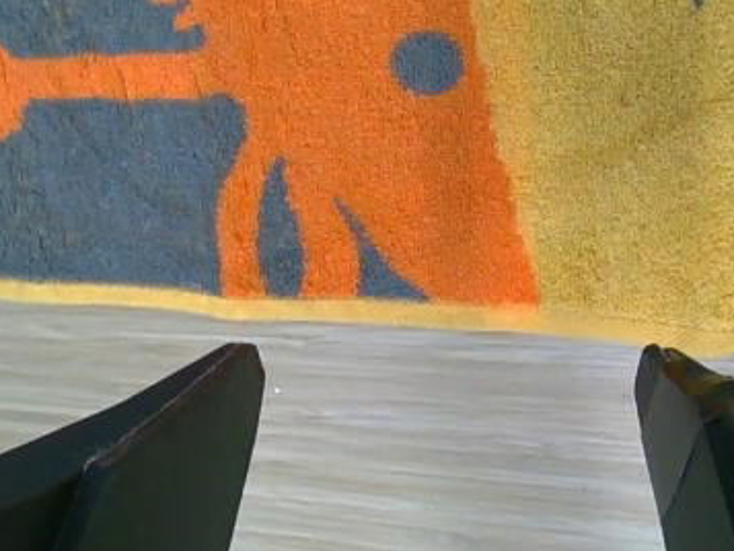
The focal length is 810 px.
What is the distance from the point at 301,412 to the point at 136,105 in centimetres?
11.4

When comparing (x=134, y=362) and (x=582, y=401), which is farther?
(x=134, y=362)

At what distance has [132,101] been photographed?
0.260 metres

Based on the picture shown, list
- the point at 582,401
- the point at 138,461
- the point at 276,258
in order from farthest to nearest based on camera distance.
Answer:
1. the point at 276,258
2. the point at 582,401
3. the point at 138,461

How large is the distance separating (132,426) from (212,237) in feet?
0.561

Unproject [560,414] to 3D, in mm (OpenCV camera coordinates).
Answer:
(60, 43, 245)

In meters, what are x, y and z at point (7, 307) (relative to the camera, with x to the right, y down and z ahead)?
(-0.134, 0.012, 0.319)

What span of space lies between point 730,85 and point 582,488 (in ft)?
0.434

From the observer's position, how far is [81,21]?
256 mm

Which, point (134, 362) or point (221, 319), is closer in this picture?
point (221, 319)

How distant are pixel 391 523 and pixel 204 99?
15.7 centimetres

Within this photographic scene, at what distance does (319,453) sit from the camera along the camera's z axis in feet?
0.945

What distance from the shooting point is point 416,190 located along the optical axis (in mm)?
234

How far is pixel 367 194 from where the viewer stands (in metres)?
0.240

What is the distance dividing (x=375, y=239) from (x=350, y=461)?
0.085 metres

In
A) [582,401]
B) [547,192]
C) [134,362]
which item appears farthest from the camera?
[134,362]

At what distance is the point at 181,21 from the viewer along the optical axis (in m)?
0.241

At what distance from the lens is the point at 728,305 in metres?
0.210

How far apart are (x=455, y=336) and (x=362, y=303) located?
1.23 inches

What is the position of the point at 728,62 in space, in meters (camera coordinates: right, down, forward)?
(0.089, -0.053, 0.189)

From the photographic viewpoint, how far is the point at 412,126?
0.227 meters

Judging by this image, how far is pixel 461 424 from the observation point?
26.0 cm

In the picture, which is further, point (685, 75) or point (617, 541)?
point (617, 541)
